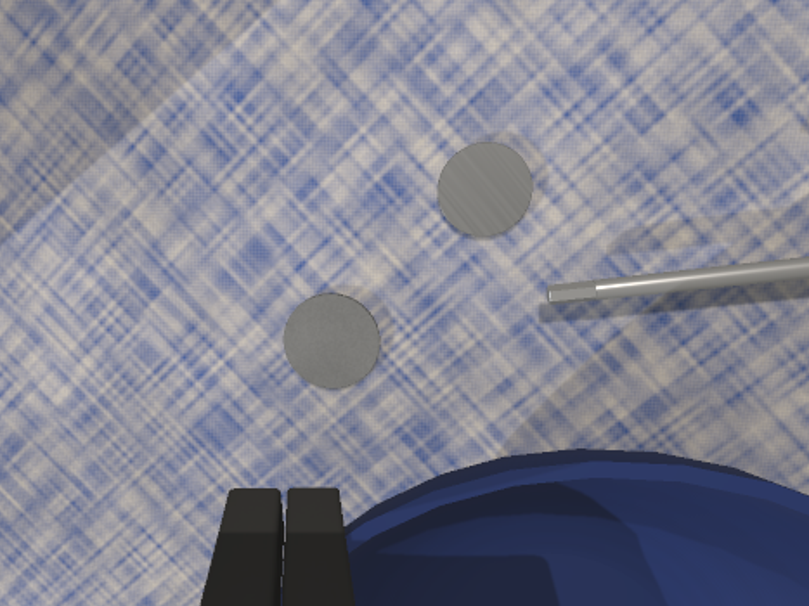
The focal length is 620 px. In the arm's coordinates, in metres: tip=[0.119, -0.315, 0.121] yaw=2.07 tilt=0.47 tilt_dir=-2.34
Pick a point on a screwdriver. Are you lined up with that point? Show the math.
Screwdriver: pixel (716, 277)
Spot straight below the gripper: (331, 400)
Offset right in the picture ≈ 0.086 m
Offset up in the picture ≈ 0.035 m
Picture right, in the arm's axes = (cos(yaw), sin(yaw)) = (cos(2.07), sin(2.07)) = (-0.479, 0.878)
Picture up, in the arm's axes = (-sin(yaw), cos(yaw)) = (-0.878, -0.479)
Move = offset right * picture right + offset up * picture up = 0.086 * (-0.479, 0.878) + 0.035 * (-0.878, -0.479) = (-0.072, 0.059) m
New position = tip + move = (0.119, -0.315) + (-0.072, 0.059) = (0.047, -0.256) m
Length of the move = sqrt((-0.072)^2 + 0.059^2) = 0.093 m
Lined up (within 0.02 m)? 0.093 >= 0.02, so no
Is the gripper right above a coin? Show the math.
Coin: pixel (331, 340)
Spot straight below the gripper: (331, 400)
Offset right in the picture ≈ 0.000 m
Offset up in the picture ≈ 0.017 m
Picture right, in the arm's axes = (cos(yaw), sin(yaw)) = (cos(2.07), sin(2.07)) = (-0.479, 0.878)
Picture up, in the arm's axes = (-sin(yaw), cos(yaw)) = (-0.878, -0.479)
Move = offset right * picture right + offset up * picture up = 0.000 * (-0.479, 0.878) + 0.017 * (-0.878, -0.479) = (-0.015, -0.008) m
New position = tip + move = (0.119, -0.315) + (-0.015, -0.008) = (0.104, -0.323) m
Length of the move = sqrt((-0.015)^2 + (-0.008)^2) = 0.017 m
Lined up (within 0.02 m)? 0.017 < 0.02, so yes
